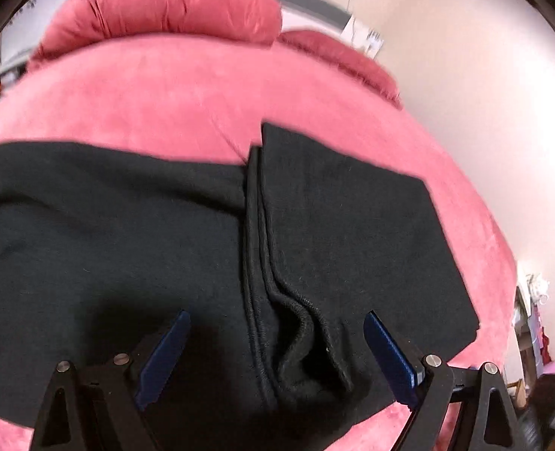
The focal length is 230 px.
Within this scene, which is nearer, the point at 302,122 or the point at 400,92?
the point at 302,122

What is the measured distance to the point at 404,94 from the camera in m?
1.61

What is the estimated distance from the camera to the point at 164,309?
4.81 inches

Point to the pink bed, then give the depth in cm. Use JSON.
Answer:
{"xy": [165, 95], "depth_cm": 26.9}

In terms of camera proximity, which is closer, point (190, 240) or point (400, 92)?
point (190, 240)

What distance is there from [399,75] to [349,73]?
124.6cm

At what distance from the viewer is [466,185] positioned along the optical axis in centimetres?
66.6

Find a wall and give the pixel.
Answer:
(485, 95)

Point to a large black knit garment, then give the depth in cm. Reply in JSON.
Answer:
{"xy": [128, 246], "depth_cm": 13.8}

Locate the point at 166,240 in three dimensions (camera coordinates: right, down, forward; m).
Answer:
(-0.080, 0.009, 0.152)

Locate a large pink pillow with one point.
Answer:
[158, 12]

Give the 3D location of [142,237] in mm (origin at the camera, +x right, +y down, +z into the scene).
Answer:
(-96, 7, 145)

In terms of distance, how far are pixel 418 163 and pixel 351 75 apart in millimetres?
681

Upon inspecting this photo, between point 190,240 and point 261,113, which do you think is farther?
point 261,113

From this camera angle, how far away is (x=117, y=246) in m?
0.13

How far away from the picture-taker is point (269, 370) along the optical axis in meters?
0.13

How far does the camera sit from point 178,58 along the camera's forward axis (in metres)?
0.37

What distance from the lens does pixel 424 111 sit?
4.972ft

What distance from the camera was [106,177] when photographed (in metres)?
0.14

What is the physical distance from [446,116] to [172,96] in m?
2.01

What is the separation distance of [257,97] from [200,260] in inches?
12.36
